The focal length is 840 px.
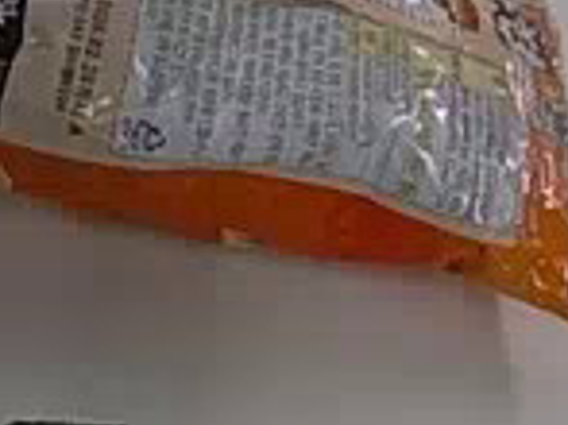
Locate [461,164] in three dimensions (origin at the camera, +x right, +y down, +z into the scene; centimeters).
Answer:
(5.0, -1.3, 23.0)

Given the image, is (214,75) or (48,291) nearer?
(214,75)

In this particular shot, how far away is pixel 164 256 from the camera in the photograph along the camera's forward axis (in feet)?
0.842

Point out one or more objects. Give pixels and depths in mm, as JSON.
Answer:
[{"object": "bag", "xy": [314, 94], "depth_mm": 220}]

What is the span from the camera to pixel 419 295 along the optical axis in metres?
0.268

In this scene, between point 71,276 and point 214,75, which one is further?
point 71,276

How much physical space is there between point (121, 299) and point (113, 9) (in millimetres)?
81

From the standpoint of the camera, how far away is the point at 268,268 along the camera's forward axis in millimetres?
262

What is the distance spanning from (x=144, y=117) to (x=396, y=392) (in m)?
0.109

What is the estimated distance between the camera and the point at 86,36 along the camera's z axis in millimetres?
211

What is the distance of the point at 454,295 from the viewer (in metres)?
0.271

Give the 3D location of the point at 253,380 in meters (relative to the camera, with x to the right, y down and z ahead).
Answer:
(-0.008, 0.048, 0.243)

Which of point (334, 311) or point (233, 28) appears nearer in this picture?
point (233, 28)

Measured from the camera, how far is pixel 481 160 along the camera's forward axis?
0.764 feet

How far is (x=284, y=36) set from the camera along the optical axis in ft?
0.736

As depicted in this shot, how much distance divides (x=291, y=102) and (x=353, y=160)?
2.2cm

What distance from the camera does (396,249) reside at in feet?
0.775

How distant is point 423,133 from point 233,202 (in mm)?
54
